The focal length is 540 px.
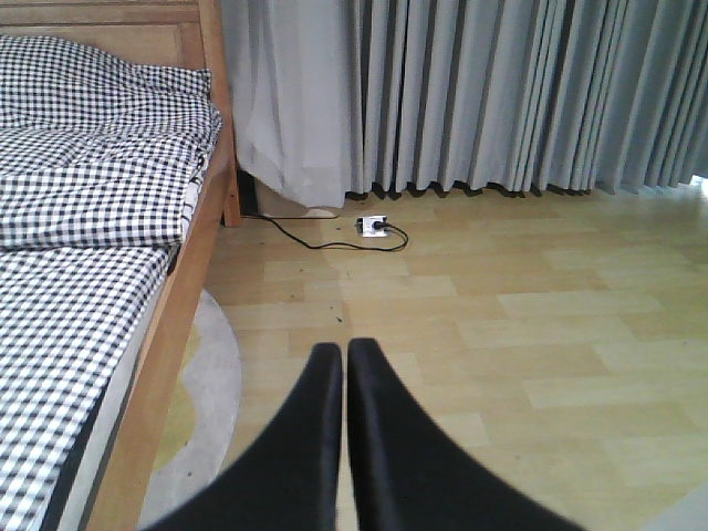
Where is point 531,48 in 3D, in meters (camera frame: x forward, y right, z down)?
(2.052, 0.699, -0.721)

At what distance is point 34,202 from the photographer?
1.02 m

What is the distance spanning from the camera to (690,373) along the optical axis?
4.738 feet

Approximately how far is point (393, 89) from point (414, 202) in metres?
0.48

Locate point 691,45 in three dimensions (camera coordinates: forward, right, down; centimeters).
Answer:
(209.9, 132.5, -74.7)

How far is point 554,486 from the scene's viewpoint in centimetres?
114.9

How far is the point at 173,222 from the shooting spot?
104.2 centimetres

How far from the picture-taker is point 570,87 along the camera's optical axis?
2156mm

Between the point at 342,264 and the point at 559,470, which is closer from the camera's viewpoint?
the point at 559,470

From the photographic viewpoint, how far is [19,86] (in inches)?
59.53

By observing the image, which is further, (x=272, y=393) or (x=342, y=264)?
(x=342, y=264)

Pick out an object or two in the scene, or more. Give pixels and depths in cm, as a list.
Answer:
- bed (87, 233): 100.7 cm

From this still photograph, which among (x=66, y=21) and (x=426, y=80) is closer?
(x=66, y=21)

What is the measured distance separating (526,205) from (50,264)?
185.8 centimetres

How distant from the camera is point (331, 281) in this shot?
1.79m

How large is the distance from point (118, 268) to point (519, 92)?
1.73 m

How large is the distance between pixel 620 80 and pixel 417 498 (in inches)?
96.04

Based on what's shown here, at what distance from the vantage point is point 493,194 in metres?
2.39
